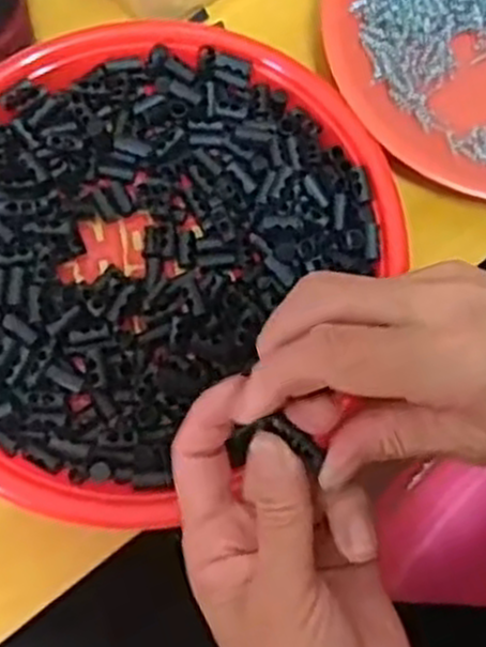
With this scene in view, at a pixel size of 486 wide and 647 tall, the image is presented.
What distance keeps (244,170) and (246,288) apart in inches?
2.37

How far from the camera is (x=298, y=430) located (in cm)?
29.5

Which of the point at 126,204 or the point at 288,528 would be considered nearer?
the point at 288,528

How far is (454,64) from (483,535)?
0.31m

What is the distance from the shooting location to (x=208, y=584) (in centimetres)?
32.0

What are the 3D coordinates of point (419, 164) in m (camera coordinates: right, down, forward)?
(0.088, -0.080, 0.411)

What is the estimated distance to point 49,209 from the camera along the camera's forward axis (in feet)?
1.37

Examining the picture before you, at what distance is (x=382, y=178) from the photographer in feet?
1.34

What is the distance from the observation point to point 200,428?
1.079 ft

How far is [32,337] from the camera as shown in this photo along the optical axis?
40.2 centimetres

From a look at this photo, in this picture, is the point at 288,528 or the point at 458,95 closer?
the point at 288,528

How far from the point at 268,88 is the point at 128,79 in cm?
7.2

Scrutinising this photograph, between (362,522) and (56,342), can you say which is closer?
(362,522)

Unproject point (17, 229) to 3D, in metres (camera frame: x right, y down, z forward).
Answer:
(-0.107, -0.046, 0.413)

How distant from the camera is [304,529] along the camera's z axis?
296 millimetres

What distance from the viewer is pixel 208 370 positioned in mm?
406

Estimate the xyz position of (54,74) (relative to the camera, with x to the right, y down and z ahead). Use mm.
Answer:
(-95, -127, 425)

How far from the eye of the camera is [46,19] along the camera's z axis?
0.47 meters

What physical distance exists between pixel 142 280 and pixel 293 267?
0.07 meters

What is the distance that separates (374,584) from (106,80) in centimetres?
27.1

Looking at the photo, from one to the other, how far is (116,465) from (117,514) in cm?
2.1
